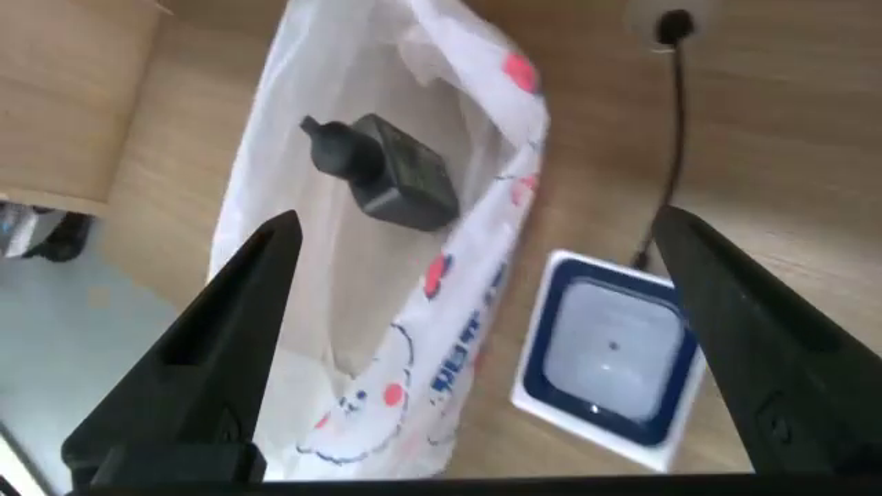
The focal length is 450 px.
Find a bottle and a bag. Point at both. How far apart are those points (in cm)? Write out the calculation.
Bottle: pixel (368, 153), depth ≈ 26.7 cm
Bag: pixel (403, 59), depth ≈ 33.3 cm
Offset in the image plane ≈ 8.5 cm
Depth offset = 33.3 - 26.7 = 6.6 cm
Distance = √(offset in the image plane² + depth offset²) = √(8.5² + 6.6²) = 10.8 cm
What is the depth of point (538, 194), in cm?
33.8
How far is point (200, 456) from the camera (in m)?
0.06
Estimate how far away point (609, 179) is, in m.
0.32
